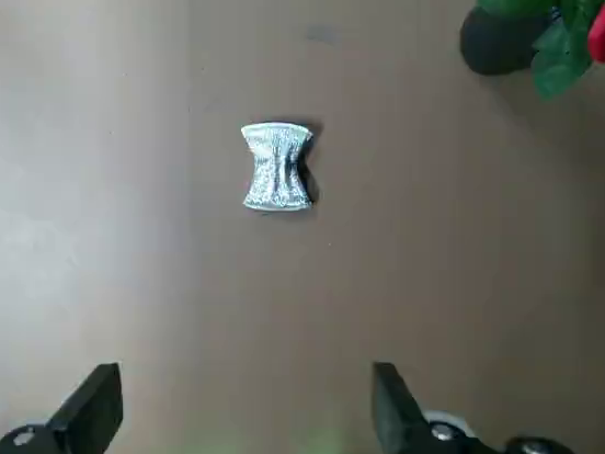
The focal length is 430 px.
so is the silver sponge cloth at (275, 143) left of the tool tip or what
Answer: no
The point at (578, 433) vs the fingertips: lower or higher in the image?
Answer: lower
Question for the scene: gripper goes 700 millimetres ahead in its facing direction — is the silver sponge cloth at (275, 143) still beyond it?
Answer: no
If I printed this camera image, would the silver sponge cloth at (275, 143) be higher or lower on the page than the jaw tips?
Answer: higher
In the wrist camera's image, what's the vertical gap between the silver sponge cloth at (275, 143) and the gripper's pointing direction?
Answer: up: 107 millimetres
